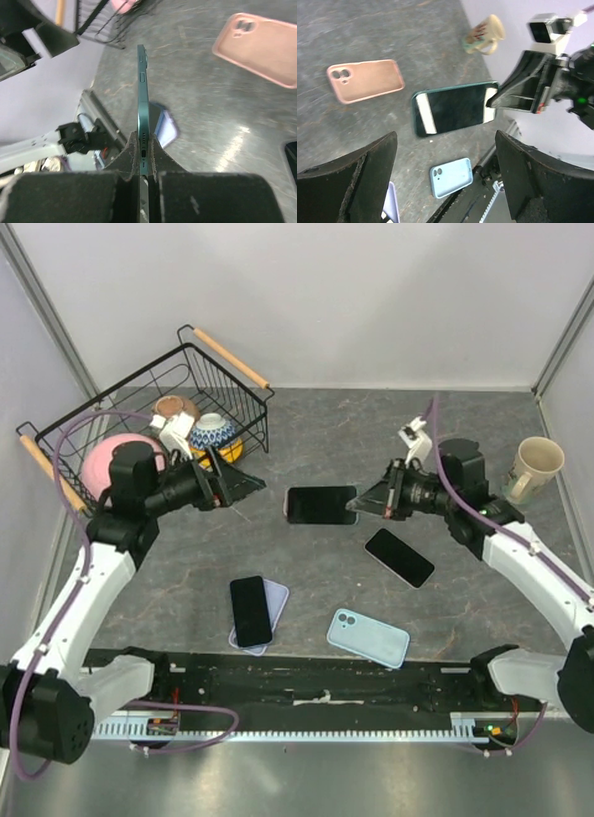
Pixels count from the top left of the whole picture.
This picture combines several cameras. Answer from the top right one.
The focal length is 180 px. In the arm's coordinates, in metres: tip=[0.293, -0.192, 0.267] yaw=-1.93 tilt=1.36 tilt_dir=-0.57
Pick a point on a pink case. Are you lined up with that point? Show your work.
Pink case: pixel (364, 80)
Where the gripper would land, going straight down: (346, 163)
Gap right in the image ≈ 0.000 m
Gap up in the image ≈ 0.168 m
Image right, in the arm's axes = (cos(yaw), sin(yaw)) = (cos(-1.93), sin(-1.93)) = (-0.352, -0.936)
Image up, in the arm's axes = (-sin(yaw), cos(yaw)) = (0.936, -0.352)
Move = gap right · image right + gap up · image up = 0.000 · (-0.352, -0.936) + 0.168 · (0.936, -0.352) = (0.157, -0.059) m
Target = tip + move = (0.293, -0.192) + (0.157, -0.059) = (0.450, -0.251) m
Length of the move = √(0.157² + (-0.059)²) = 0.168 m
Lined up (within 0.02 m)? 0.168 ≥ 0.02, so no
